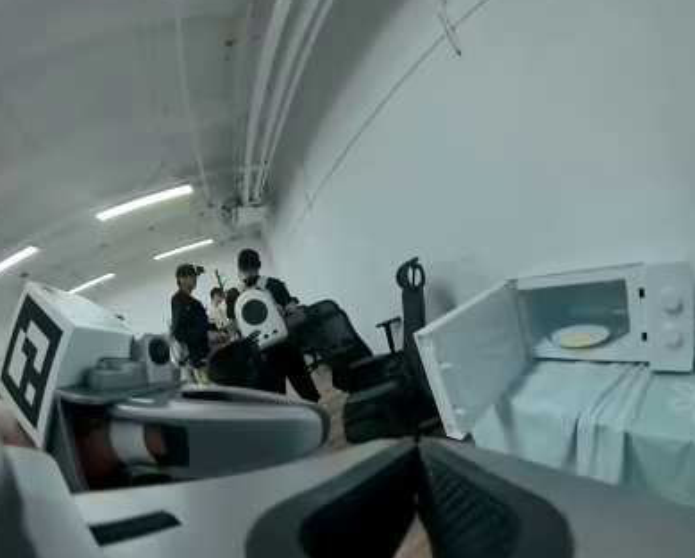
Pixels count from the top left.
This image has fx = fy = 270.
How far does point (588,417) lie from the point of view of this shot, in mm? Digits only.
327
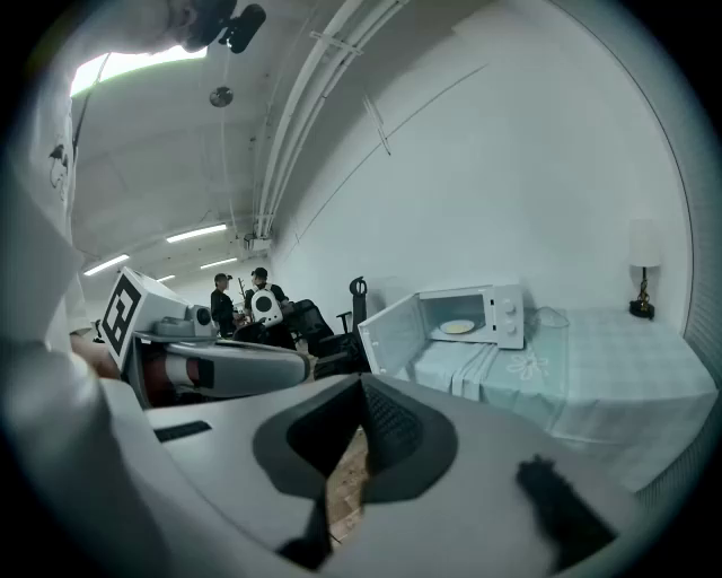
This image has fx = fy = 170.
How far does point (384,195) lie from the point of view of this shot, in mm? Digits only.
1228
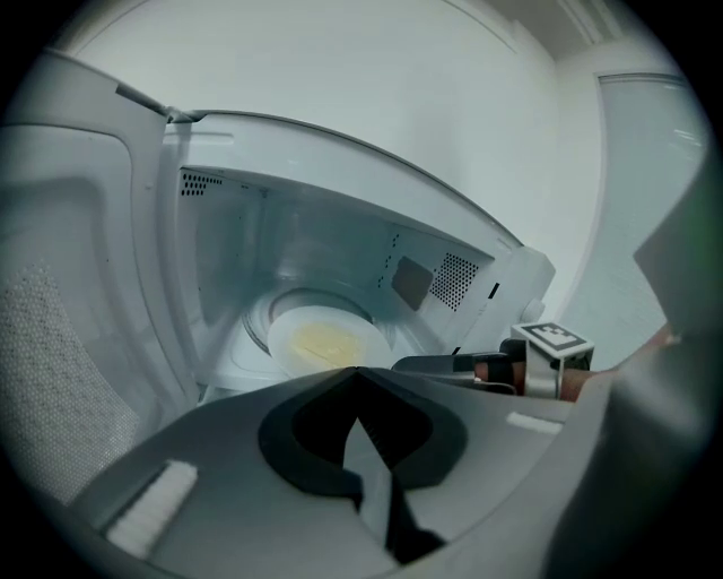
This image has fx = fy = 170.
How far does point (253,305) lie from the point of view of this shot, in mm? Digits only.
237
